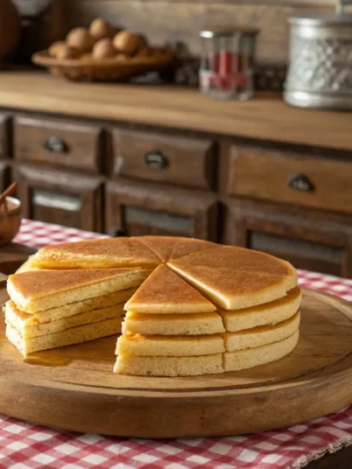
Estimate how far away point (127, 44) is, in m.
3.395
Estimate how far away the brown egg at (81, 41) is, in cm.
349.0
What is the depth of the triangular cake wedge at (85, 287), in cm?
122.6
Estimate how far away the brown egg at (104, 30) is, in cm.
352.1
